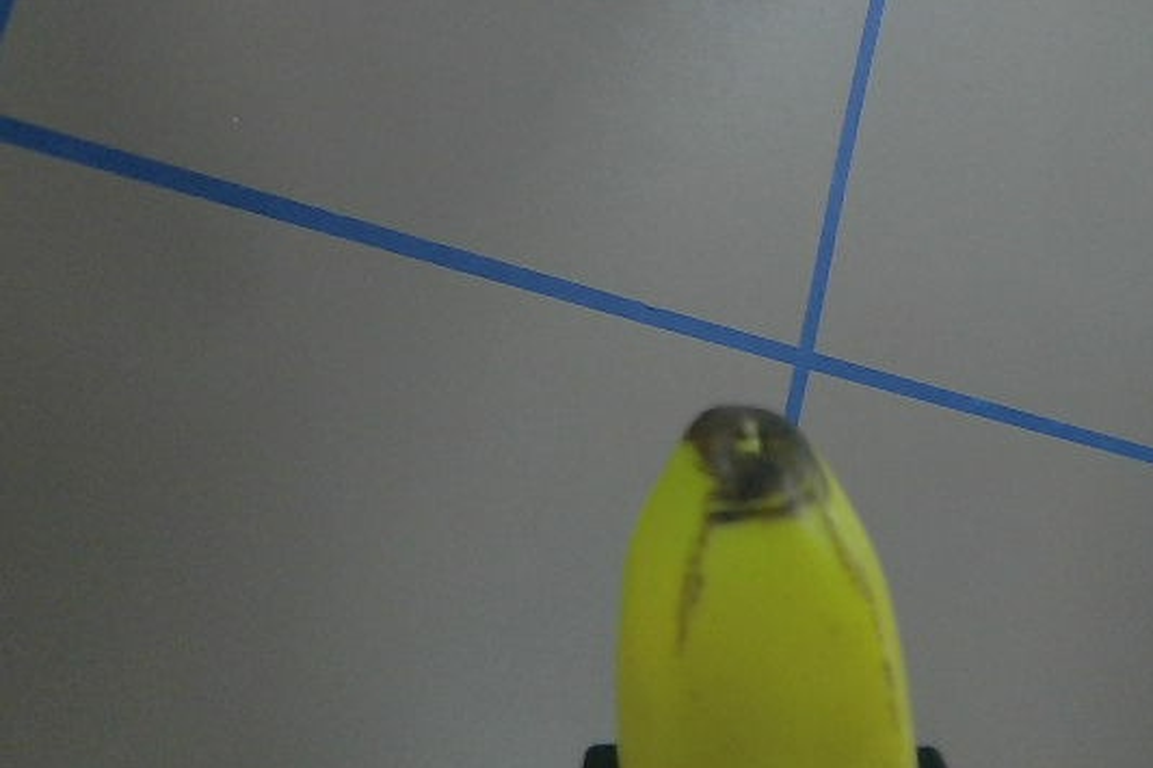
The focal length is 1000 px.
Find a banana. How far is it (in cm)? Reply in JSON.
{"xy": [762, 658], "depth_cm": 14.7}
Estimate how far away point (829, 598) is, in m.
0.154
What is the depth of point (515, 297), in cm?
48.6
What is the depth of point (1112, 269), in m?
0.654
